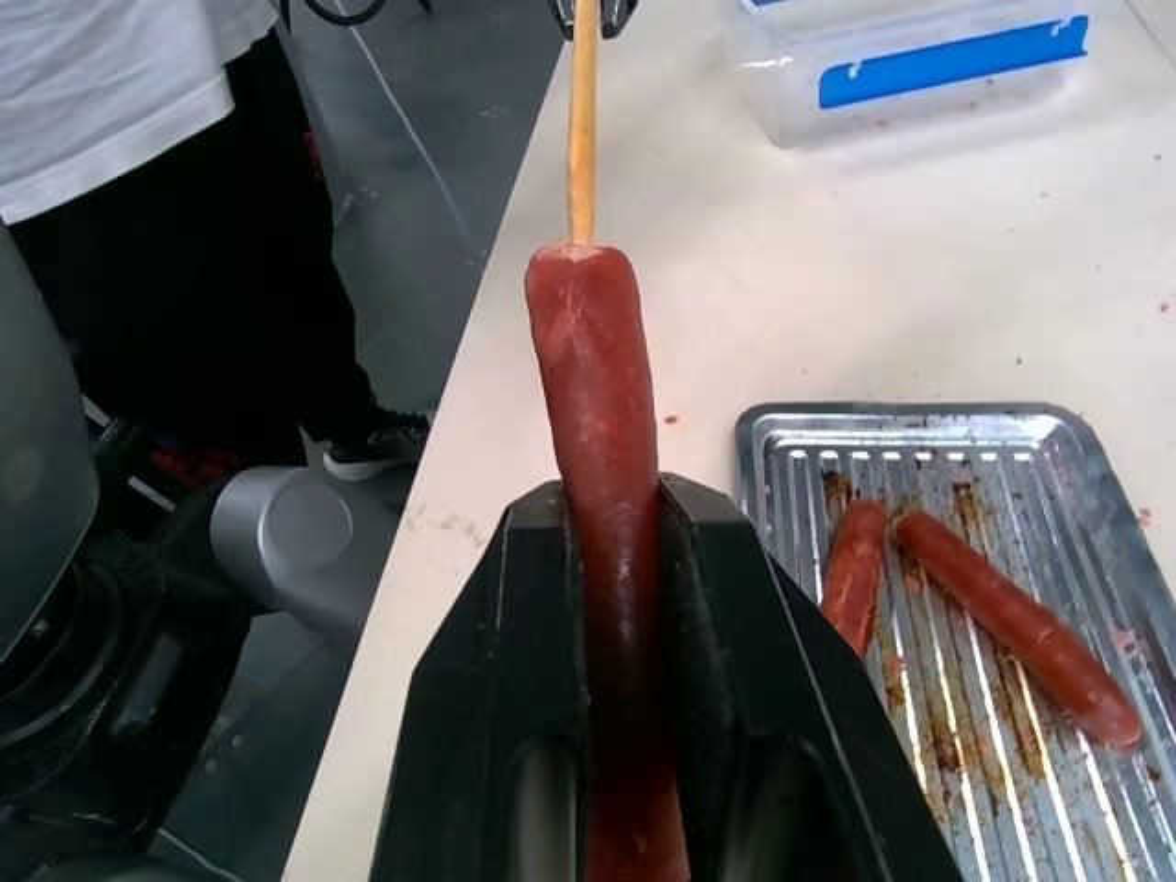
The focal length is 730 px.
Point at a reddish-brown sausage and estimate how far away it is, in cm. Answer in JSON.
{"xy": [855, 561], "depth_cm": 24.0}
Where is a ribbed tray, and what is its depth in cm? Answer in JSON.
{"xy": [1031, 800], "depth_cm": 20.7}
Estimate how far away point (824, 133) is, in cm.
42.2
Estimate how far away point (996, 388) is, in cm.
29.8
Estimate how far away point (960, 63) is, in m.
0.390
